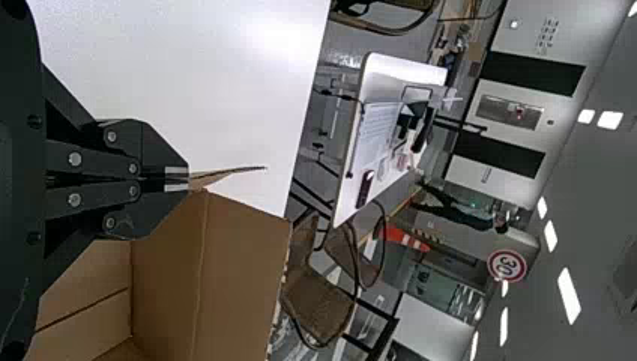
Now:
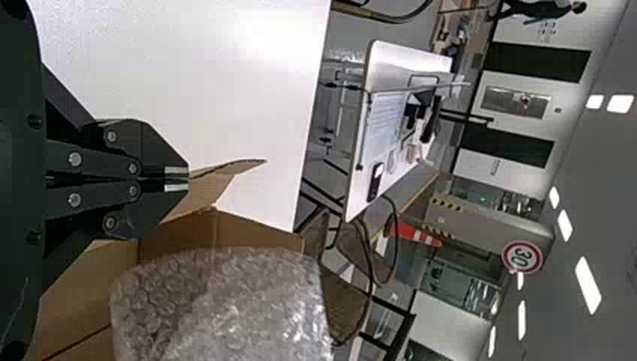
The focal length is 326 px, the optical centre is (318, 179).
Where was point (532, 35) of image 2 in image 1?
[530, 46]
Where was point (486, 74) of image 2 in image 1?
[482, 83]
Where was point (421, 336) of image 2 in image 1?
[404, 337]
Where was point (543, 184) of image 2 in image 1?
[532, 194]
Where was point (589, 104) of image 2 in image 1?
[581, 118]
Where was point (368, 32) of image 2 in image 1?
[365, 41]
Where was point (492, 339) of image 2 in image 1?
[474, 343]
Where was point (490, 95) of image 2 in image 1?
[485, 104]
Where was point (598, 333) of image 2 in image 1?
[577, 342]
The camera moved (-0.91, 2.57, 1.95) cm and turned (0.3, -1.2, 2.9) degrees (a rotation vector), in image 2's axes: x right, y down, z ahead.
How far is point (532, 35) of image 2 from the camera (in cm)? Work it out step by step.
In image 1: (530, 46)
Lens distortion: small
Corrected for the turn = (530, 46) rotated by (-0.3, 1.2, -2.9) degrees = (532, 35)
Shift in x = 532 - 532 = 0 px, too small to triangulate
Estimated depth ≈ 746.3 cm
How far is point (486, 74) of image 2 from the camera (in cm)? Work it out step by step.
In image 1: (482, 83)
Lens distortion: small
Corrected for the turn = (482, 83) rotated by (-0.3, 1.2, -2.9) degrees = (485, 75)
Shift in x = 485 - 486 = -1 px, too small to triangulate
Estimated depth ≈ 800.7 cm
